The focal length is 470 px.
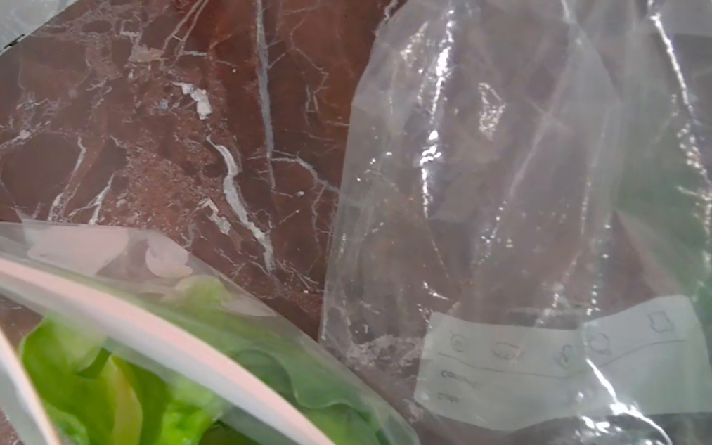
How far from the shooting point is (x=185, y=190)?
34.6 cm

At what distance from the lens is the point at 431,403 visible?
9.86 inches

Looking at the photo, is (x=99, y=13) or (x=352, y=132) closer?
(x=352, y=132)

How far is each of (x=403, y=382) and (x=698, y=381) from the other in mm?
132

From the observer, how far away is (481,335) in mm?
264

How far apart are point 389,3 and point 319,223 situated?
178mm

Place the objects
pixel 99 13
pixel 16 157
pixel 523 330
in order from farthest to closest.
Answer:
pixel 99 13
pixel 16 157
pixel 523 330

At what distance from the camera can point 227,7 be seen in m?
0.430

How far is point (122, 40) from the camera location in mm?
439

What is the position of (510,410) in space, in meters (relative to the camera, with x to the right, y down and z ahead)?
(0.075, 0.089, 0.244)

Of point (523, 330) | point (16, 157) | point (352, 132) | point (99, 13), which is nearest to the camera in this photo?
point (523, 330)

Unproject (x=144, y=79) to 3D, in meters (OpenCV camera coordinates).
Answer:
(-0.188, -0.117, 0.409)

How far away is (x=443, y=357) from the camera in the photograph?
0.261 metres

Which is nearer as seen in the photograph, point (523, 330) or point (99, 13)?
point (523, 330)

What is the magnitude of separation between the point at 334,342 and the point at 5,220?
1.012 ft

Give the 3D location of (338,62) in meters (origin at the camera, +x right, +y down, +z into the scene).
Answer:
(-0.017, -0.109, 0.375)

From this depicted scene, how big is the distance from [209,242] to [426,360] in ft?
0.537

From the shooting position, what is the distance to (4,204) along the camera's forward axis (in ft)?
1.228

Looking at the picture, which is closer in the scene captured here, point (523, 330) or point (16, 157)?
point (523, 330)

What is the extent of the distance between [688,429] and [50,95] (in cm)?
52.1

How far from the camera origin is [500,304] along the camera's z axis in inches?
10.63

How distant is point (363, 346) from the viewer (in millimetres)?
271
